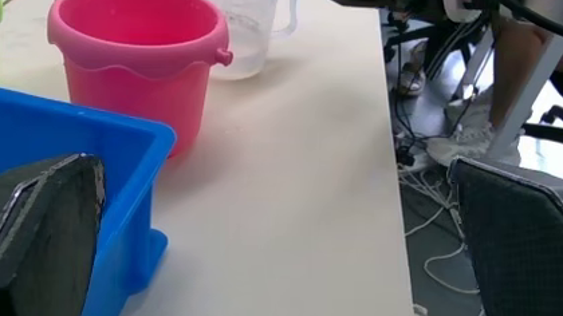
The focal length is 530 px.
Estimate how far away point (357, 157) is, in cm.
41.2
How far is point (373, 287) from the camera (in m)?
0.311
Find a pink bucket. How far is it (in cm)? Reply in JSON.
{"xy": [134, 60], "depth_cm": 29.0}
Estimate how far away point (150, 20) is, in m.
0.381
